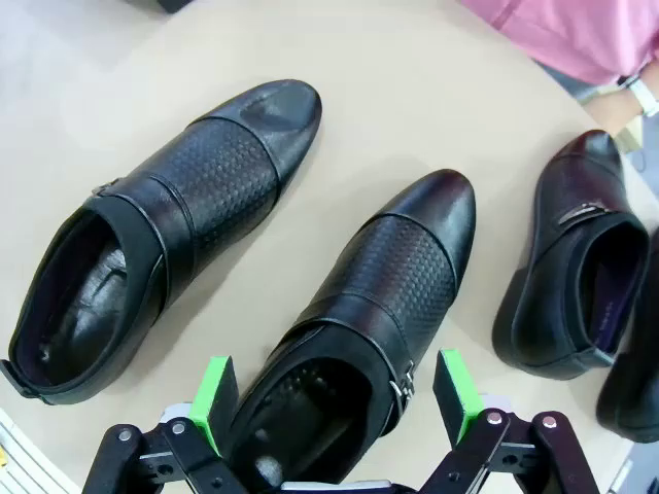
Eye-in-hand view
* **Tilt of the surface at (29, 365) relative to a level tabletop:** 59 degrees
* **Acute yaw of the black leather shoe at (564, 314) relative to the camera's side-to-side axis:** 59 degrees
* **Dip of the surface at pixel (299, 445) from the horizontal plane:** 10 degrees
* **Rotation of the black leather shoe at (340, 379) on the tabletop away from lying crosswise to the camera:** 51 degrees
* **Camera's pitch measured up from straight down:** 13 degrees
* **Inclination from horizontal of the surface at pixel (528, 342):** 79 degrees
